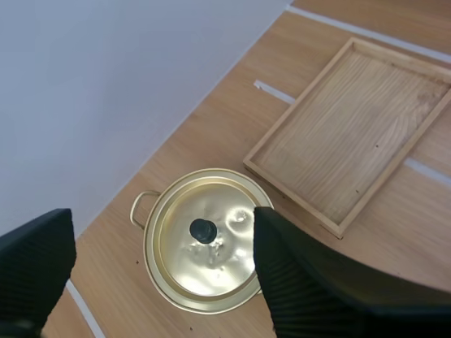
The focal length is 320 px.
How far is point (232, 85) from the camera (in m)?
0.56
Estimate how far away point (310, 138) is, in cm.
45.0
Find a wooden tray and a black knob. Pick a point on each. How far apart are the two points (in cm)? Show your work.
Wooden tray: pixel (350, 128), depth ≈ 43.6 cm
Black knob: pixel (202, 230), depth ≈ 35.2 cm
Gap across the image ≈ 23.7 cm
Depth gap = 43.6 - 35.2 = 8.4 cm
Total distance = √(gap across the image² + depth gap²) = √(23.7² + 8.4²) = 25.1 cm
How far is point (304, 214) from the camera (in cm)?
41.6
